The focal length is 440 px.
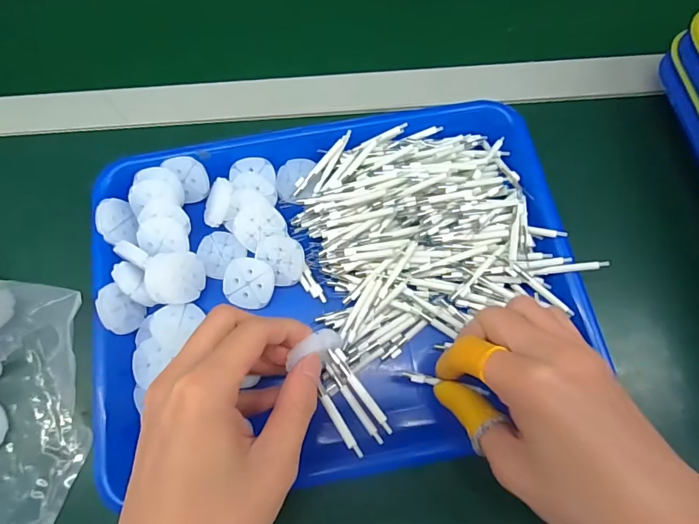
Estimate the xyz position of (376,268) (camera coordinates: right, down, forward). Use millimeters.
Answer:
(18, 5, 305)

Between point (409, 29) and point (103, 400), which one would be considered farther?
point (409, 29)

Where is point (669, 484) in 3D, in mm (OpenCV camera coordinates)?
(138, 96, 192)

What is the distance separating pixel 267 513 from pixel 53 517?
0.177 metres

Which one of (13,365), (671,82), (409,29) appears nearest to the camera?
(13,365)

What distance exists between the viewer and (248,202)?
1.037ft

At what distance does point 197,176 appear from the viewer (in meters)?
0.324

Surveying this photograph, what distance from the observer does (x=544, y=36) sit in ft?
2.270

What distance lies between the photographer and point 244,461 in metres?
0.195

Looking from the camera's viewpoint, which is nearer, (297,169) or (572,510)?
(572,510)

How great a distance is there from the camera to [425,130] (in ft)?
1.122

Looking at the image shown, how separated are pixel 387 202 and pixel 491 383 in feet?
0.476

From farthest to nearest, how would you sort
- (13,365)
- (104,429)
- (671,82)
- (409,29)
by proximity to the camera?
1. (409,29)
2. (671,82)
3. (13,365)
4. (104,429)

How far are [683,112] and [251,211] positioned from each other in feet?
1.093

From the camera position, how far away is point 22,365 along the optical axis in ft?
0.987

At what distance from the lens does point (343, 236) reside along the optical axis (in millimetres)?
312

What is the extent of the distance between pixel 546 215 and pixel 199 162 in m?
0.257

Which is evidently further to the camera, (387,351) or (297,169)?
(297,169)

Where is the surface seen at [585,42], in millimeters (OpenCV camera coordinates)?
(347, -322, 659)

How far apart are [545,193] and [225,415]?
0.871 feet

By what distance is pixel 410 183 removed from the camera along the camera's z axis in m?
0.309

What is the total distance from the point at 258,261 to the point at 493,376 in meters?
0.170

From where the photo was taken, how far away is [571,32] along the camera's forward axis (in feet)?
2.190
